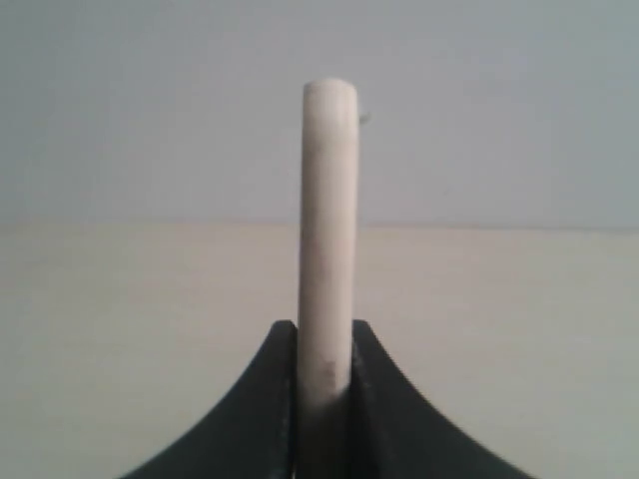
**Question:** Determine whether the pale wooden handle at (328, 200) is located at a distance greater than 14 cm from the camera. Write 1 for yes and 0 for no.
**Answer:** 0

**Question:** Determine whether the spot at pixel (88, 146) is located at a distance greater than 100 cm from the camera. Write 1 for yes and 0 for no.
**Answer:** 0

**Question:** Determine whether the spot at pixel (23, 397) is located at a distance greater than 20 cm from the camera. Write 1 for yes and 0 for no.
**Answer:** 1

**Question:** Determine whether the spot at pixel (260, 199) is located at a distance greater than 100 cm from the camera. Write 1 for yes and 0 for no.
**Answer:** 0

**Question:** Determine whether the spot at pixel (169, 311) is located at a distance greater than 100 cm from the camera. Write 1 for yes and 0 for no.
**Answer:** 0

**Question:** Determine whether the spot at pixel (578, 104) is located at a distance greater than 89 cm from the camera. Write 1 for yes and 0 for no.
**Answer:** 0

